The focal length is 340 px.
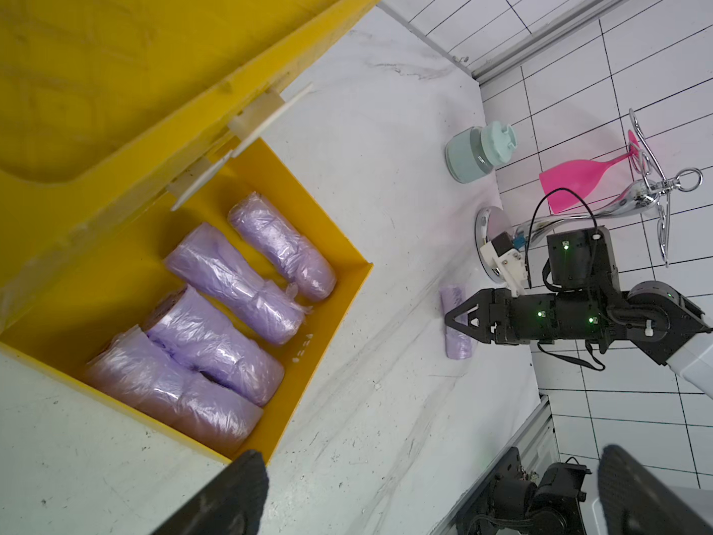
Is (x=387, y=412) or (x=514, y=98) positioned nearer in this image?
(x=387, y=412)

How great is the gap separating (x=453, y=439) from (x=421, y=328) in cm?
16.0

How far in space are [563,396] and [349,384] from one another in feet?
1.821

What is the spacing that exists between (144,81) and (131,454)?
0.819 ft

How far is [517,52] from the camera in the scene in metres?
0.679

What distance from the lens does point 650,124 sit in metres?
0.522

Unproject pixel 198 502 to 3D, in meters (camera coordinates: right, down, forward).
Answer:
(-0.033, 0.047, 0.081)

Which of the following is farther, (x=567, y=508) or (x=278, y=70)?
(x=567, y=508)

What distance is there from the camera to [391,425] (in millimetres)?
403

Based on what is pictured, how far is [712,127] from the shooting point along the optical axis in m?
0.461

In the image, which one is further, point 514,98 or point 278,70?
point 514,98

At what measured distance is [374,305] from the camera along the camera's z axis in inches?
16.50

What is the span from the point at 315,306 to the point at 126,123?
10.51 inches

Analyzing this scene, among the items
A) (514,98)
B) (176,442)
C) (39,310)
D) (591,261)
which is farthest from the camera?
(514,98)

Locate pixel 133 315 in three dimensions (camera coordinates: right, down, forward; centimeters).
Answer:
(-14.9, 3.1, 27.0)

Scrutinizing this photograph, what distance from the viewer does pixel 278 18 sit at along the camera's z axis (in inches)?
4.56

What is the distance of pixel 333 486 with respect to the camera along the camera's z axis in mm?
344

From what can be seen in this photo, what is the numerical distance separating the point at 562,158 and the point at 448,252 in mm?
347

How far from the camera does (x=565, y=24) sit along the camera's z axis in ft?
1.973

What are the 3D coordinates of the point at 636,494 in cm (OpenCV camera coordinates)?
(6.2, 4.8, 6.5)

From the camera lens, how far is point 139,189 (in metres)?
0.090

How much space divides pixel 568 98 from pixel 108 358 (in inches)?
30.95

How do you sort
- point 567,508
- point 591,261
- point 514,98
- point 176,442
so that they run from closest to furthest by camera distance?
point 176,442
point 591,261
point 567,508
point 514,98
